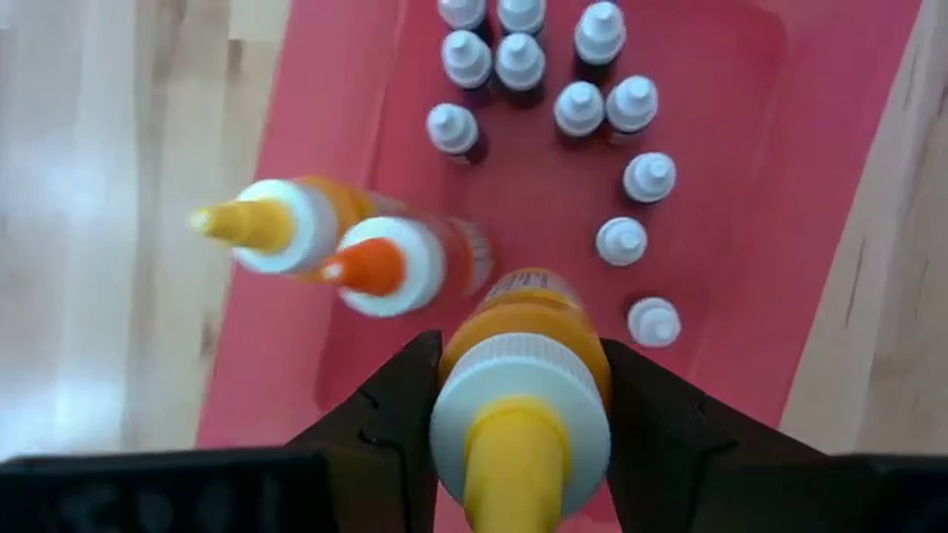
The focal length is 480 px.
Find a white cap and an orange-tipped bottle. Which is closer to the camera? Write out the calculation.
White cap: at (653, 319), depth ~ 17.2 cm
Orange-tipped bottle: at (412, 261), depth ~ 13.0 cm
Comparison: 13.0 < 17.2
Closer to the camera: orange-tipped bottle
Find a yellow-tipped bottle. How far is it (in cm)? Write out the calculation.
Location: (285, 222)
Endpoints: (288, 273), (300, 179)
Apparent size = sqrt((300 - 288)**2 + (273 - 179)**2) = 95 px
Physical size ~ 2.8 cm
Depth = focal length * physical size / apparent size = 480 * 2.8 / 95 = 14.1 cm
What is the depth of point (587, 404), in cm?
7.1
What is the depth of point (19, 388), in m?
0.286
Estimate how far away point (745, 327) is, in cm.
20.9
